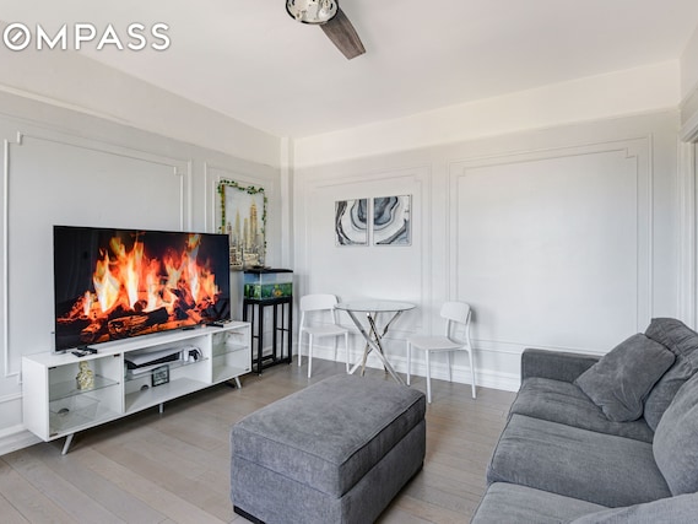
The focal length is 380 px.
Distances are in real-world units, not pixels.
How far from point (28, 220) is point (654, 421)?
3709 millimetres

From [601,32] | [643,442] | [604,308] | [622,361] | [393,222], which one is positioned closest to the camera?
[643,442]

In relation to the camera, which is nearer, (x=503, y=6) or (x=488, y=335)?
(x=503, y=6)

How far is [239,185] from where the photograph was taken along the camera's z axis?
4.08 m

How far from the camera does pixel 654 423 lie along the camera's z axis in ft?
5.74

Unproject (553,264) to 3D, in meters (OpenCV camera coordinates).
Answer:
(1.79, 0.02, 3.36)

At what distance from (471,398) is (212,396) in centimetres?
226

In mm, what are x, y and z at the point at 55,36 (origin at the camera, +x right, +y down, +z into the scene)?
(-1966, -1512, 2518)

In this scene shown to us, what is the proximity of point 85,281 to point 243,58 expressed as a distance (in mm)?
1970

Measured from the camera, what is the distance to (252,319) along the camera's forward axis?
13.2 ft

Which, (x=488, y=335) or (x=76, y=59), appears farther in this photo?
(x=488, y=335)

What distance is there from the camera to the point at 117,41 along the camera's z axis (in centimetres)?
260

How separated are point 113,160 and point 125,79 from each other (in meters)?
0.67

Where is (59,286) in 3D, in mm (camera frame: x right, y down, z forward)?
(-1886, 160, 2447)

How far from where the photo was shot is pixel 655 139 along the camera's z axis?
300 centimetres

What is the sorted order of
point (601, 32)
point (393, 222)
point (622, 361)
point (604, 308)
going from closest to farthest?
1. point (622, 361)
2. point (601, 32)
3. point (604, 308)
4. point (393, 222)

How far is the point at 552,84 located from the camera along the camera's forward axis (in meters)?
3.32

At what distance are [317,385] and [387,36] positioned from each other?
231 cm

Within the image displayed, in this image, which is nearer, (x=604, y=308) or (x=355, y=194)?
(x=604, y=308)

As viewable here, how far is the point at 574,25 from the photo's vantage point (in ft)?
8.11

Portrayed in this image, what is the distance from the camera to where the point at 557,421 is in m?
1.88

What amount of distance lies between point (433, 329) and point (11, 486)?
3.30 metres

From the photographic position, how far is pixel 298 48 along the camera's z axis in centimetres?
272
